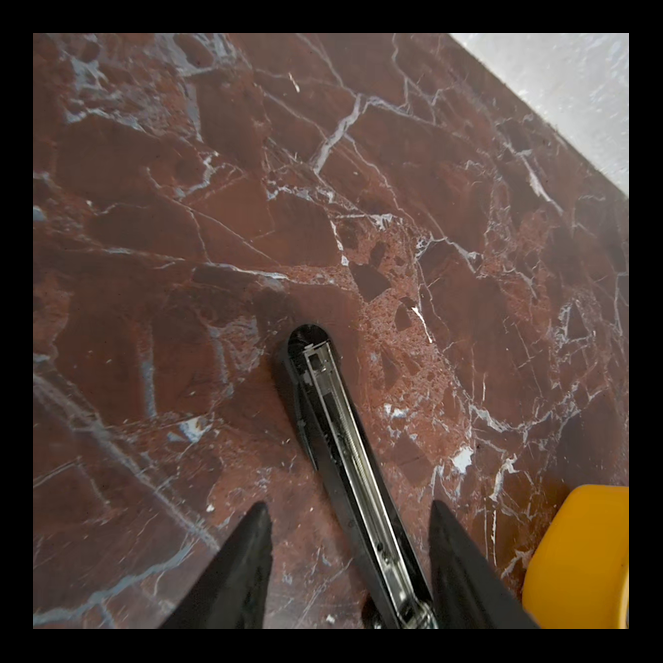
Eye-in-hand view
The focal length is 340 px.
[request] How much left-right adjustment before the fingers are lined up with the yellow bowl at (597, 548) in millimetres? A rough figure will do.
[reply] right by 161mm
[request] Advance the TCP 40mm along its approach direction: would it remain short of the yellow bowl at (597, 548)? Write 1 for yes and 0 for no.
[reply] 1
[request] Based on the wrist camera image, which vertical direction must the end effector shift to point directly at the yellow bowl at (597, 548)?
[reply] down
